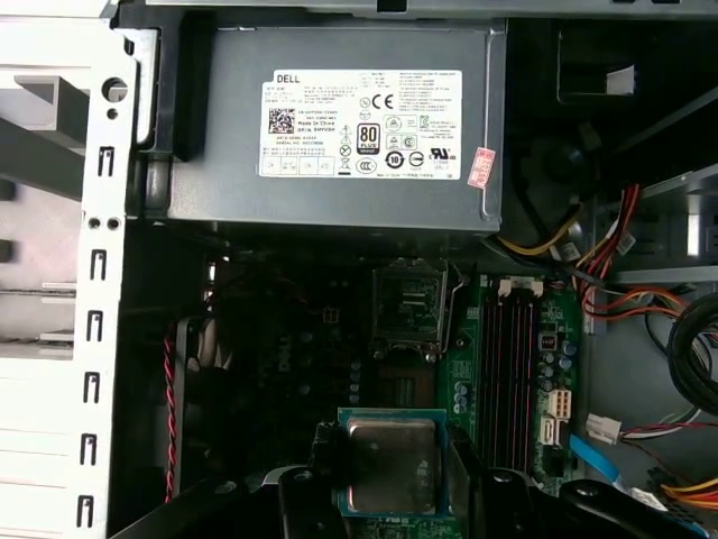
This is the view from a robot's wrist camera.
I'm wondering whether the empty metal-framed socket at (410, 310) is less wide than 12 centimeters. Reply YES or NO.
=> YES
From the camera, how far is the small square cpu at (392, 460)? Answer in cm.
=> Its depth is about 15.1 centimeters.
